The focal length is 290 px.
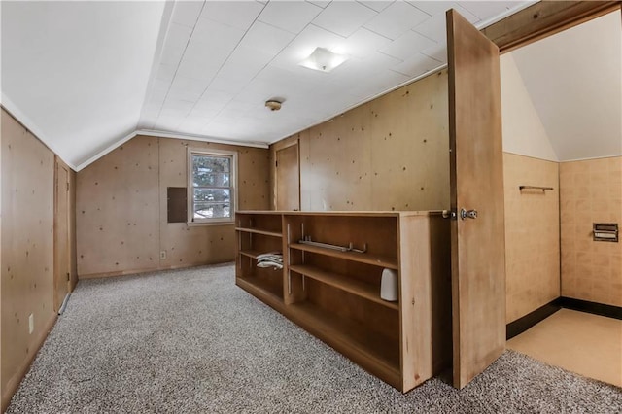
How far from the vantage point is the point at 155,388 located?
5.47ft

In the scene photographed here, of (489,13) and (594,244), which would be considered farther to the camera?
(594,244)

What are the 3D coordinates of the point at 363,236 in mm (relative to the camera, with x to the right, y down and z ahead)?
(412, 231, 2223)

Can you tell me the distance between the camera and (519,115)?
2441 mm

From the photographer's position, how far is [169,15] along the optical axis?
6.28 feet

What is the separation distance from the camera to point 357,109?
12.2 feet

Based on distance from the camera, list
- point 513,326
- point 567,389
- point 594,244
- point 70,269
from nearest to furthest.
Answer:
point 567,389 → point 513,326 → point 594,244 → point 70,269

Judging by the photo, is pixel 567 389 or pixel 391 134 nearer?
pixel 567 389

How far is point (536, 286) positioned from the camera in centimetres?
266

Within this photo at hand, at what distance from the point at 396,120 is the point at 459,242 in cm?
196

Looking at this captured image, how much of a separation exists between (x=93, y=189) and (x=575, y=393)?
5.74m

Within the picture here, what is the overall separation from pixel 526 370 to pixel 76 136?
430 cm

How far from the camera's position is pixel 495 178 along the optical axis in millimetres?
1890

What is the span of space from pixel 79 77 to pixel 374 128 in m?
2.80

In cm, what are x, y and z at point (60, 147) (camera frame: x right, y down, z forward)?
(-254, -61, 290)

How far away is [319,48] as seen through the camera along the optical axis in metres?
2.38

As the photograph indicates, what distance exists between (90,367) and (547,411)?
2.68 meters

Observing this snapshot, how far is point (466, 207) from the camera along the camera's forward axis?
1646 millimetres

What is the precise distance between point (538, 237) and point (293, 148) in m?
3.78

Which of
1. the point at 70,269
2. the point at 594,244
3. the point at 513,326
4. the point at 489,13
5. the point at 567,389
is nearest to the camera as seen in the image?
the point at 567,389

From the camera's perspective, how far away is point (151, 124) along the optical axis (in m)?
4.43

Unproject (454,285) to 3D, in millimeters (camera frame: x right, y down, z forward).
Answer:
(810, 442, 1613)

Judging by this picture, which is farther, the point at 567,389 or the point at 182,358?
the point at 182,358
